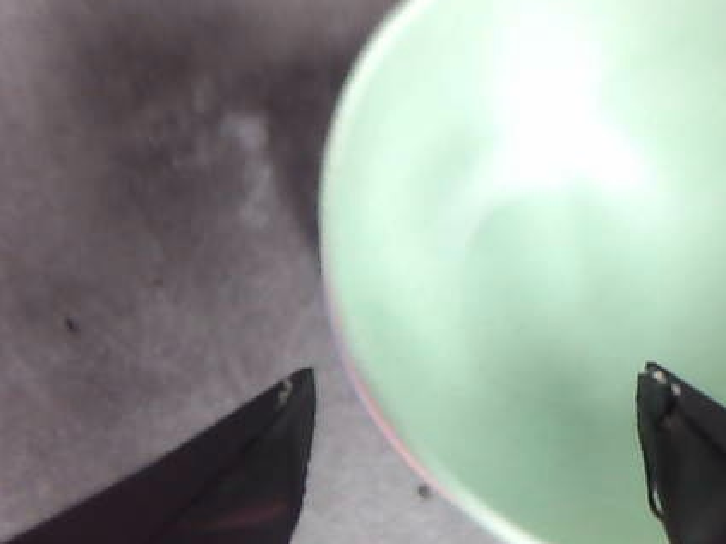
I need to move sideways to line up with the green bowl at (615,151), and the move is 48 mm to the right.
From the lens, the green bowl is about 269 mm away.
